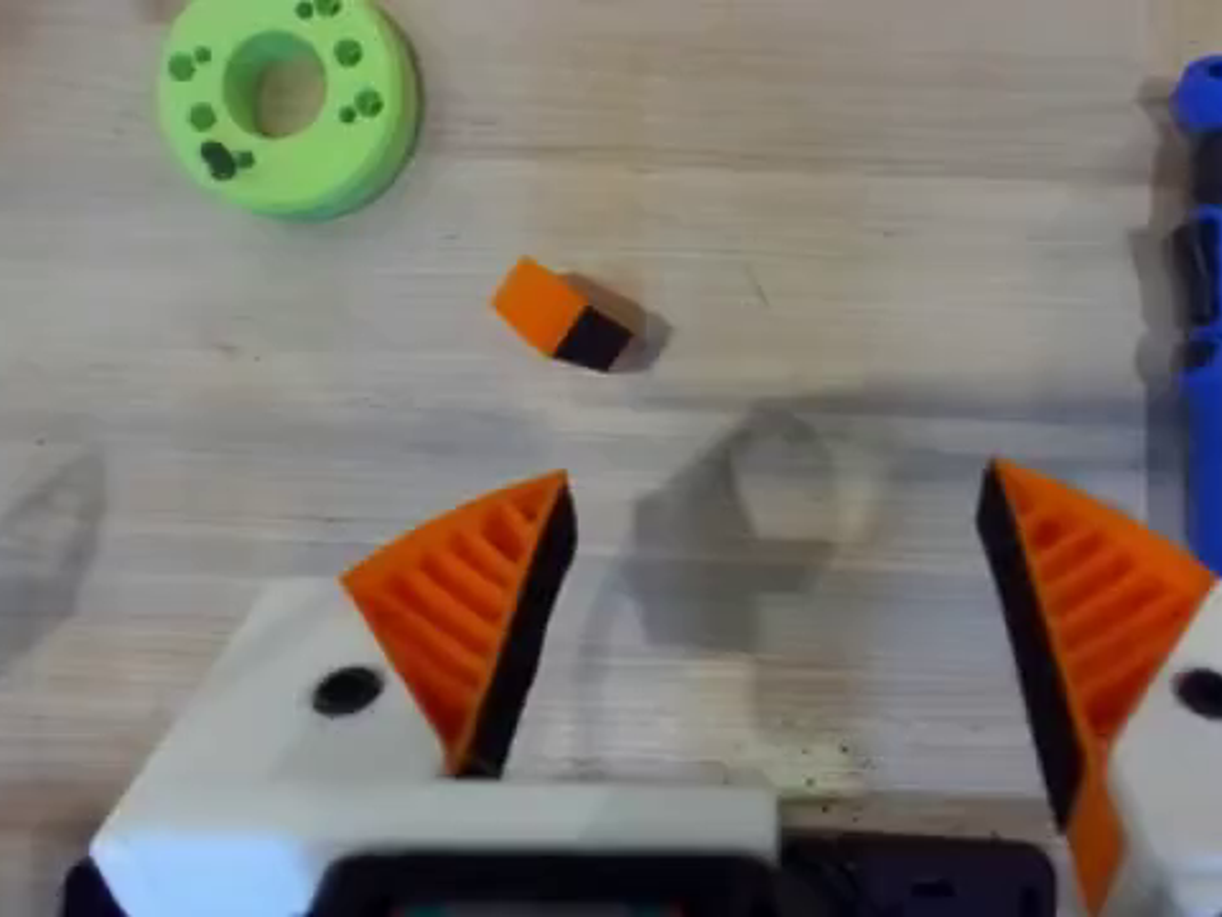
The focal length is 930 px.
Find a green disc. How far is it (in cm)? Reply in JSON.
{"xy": [314, 174], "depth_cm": 33.0}
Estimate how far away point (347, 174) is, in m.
0.330
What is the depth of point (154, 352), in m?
0.352
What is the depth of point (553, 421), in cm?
34.9
